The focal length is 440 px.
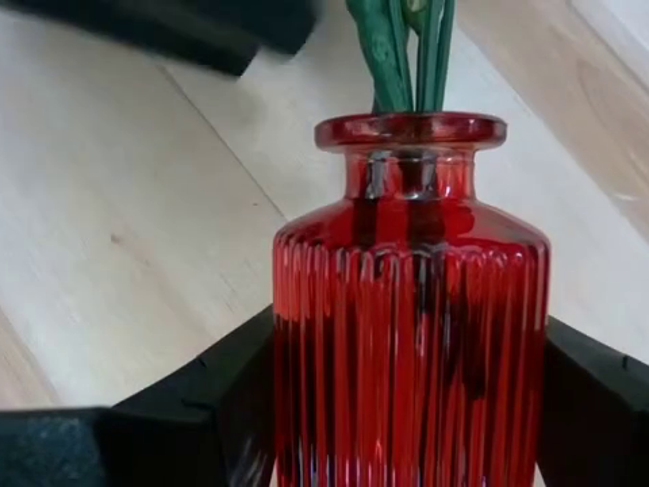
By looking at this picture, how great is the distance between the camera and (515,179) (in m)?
0.14

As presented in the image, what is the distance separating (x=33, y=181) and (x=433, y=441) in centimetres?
15.7

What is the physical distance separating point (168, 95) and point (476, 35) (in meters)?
0.11

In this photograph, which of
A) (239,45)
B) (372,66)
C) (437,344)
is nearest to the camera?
(437,344)

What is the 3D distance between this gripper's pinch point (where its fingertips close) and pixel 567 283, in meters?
0.07

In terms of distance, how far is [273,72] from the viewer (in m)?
0.15

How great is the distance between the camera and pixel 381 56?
85mm

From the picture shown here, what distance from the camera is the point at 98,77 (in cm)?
15.8

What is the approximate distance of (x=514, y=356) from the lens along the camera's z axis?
0.07 meters

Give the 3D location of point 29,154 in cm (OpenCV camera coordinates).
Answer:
(-10.2, -3.1, 15.8)

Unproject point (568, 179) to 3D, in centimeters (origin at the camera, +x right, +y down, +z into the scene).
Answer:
(8.1, -2.1, 13.9)

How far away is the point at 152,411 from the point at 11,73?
159 mm

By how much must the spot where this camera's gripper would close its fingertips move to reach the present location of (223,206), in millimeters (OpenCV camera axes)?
(-52, -31, 42)

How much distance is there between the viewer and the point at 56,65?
160mm

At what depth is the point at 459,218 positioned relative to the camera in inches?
2.88

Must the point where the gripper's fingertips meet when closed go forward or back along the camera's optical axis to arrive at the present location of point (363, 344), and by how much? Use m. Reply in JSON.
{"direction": "back", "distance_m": 0.039}

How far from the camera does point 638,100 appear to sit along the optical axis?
13.8 centimetres

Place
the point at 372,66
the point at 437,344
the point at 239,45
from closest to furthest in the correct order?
1. the point at 437,344
2. the point at 372,66
3. the point at 239,45

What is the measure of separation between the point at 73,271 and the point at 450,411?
5.40 inches

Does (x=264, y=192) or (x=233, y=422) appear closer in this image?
(x=233, y=422)

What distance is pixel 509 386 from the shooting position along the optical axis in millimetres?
69

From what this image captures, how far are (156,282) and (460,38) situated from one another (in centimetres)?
13.2

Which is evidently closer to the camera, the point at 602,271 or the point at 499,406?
the point at 499,406

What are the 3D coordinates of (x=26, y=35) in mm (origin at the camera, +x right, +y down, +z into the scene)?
(-105, -74, 161)

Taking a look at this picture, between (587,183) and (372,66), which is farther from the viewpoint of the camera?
(587,183)

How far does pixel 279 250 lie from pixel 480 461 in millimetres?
49

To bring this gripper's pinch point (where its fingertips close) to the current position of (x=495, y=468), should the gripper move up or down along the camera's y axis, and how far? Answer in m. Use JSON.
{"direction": "down", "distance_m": 0.017}
